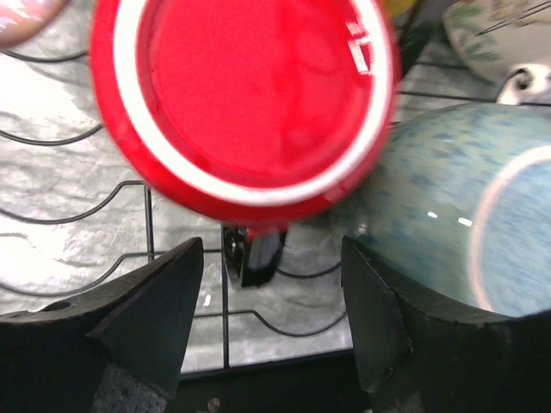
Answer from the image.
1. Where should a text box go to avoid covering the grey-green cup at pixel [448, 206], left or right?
left
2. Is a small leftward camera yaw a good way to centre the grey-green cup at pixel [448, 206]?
no
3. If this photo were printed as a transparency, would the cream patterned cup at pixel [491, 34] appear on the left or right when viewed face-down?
left
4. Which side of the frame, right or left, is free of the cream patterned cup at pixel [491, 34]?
left
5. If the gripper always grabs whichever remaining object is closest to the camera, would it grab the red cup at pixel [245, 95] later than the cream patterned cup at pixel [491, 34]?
no
